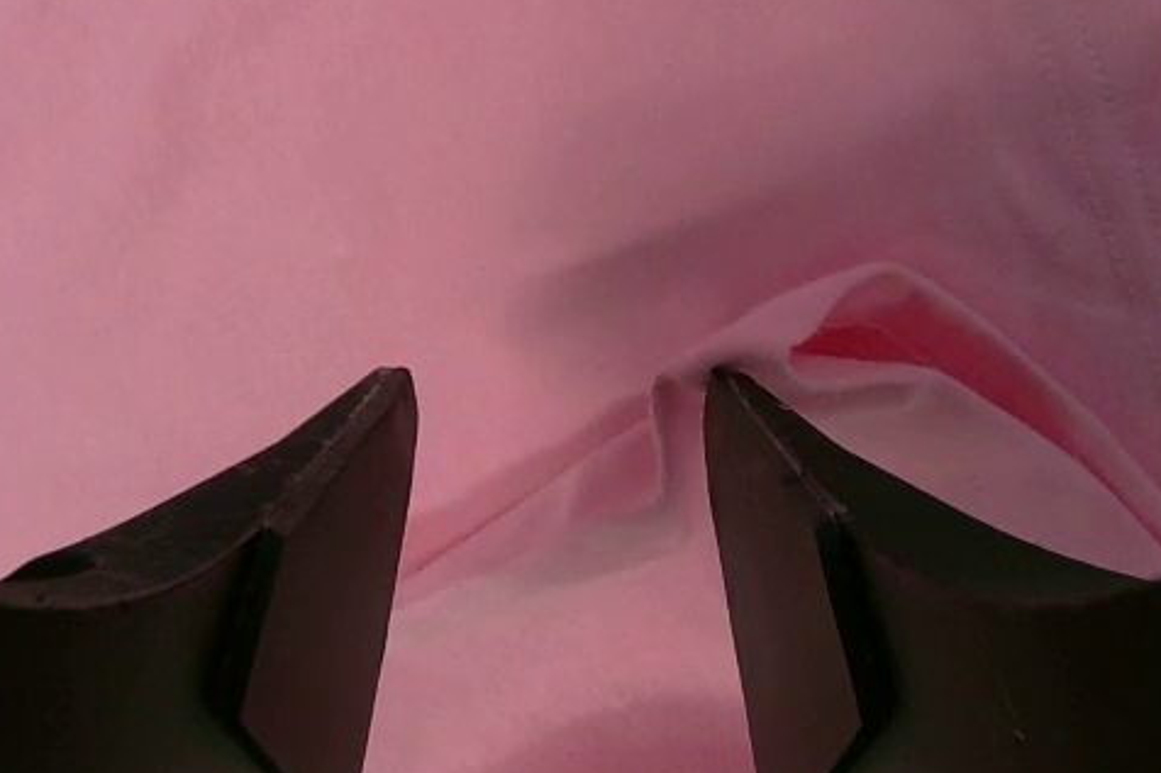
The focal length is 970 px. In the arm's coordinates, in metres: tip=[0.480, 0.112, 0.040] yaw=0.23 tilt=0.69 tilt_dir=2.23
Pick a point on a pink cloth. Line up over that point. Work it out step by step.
Pink cloth: pixel (554, 45)
Spot straight below the gripper: (622, 318)
Offset right in the picture ~ -0.013 m
Offset up in the picture ~ 0.051 m
Picture right, in the arm's axes = (cos(yaw), sin(yaw)) = (cos(0.23), sin(0.23)) = (0.974, 0.228)
Picture up, in the arm's axes = (-sin(yaw), cos(yaw)) = (-0.228, 0.974)
Move = offset right * picture right + offset up * picture up = -0.013 * (0.974, 0.228) + 0.051 * (-0.228, 0.974) = (-0.024, 0.047) m
New position = tip + move = (0.480, 0.112) + (-0.024, 0.047) = (0.456, 0.159) m
Length of the move = sqrt((-0.024)**2 + 0.047**2) = 0.053 m
Lined up already (within 0.02 m)? 0.053 >= 0.02, so no
